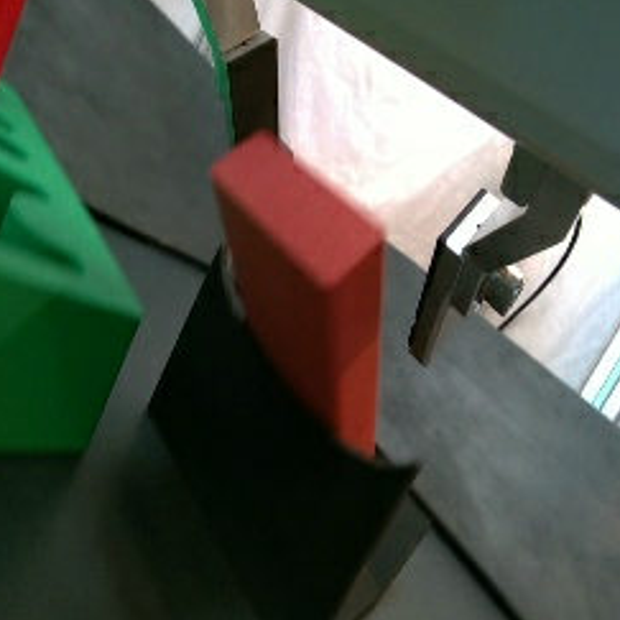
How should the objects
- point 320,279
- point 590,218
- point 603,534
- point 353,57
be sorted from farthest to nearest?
point 353,57 → point 590,218 → point 603,534 → point 320,279

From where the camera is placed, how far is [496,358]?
0.433 meters

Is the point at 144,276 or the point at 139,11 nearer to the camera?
the point at 144,276

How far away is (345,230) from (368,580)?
0.492 ft

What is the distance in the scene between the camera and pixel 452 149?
609 millimetres

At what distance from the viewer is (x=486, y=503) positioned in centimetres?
34.0

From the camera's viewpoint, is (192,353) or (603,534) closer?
(192,353)

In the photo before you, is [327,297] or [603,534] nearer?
[327,297]

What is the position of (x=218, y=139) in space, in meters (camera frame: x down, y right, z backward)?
(-0.160, -0.115, -0.501)

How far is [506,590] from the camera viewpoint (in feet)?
0.993

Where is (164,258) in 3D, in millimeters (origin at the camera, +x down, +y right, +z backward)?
(-39, -149, -407)

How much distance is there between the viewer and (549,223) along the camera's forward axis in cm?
8.7

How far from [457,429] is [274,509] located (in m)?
0.274

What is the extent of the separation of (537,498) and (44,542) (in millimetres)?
364

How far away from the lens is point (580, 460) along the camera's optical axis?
365 mm

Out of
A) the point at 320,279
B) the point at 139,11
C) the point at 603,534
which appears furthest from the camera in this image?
the point at 139,11

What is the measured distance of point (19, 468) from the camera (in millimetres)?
132

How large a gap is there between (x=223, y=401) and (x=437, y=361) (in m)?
0.306

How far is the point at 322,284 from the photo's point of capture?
0.108 meters

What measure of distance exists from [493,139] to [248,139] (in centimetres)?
53.8

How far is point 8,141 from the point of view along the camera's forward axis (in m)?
0.193

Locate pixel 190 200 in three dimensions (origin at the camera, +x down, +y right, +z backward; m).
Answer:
(-0.093, -0.136, -0.451)

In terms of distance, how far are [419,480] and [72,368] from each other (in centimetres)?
29.6
